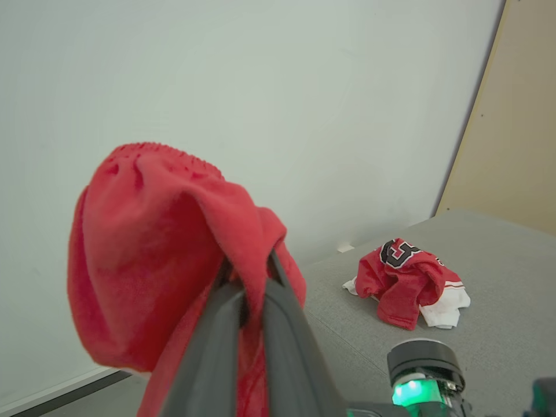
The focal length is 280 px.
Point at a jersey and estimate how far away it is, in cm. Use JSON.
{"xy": [408, 281], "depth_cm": 47.4}
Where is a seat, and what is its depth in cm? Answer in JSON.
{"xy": [509, 290], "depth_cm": 58.2}
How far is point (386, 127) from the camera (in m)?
1.057
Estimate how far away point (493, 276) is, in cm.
63.0
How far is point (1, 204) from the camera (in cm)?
47.1
